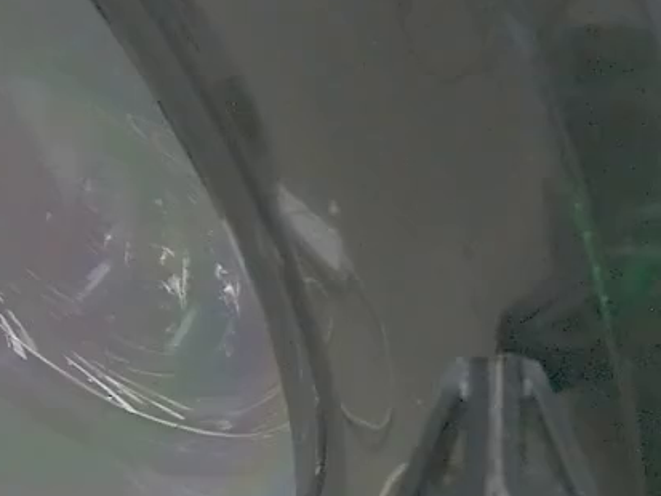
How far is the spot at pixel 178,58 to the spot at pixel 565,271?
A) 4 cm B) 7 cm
B
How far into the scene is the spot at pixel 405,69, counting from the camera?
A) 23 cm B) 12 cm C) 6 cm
B
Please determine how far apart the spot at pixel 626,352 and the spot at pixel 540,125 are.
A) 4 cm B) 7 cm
A
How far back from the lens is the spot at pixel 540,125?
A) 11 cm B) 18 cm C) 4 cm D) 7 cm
A
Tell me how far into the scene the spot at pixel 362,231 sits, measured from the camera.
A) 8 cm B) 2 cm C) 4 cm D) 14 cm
D
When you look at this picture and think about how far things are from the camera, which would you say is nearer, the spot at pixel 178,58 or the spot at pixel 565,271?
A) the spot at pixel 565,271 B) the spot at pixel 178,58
A
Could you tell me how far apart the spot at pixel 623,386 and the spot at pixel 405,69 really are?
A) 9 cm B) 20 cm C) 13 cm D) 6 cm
D
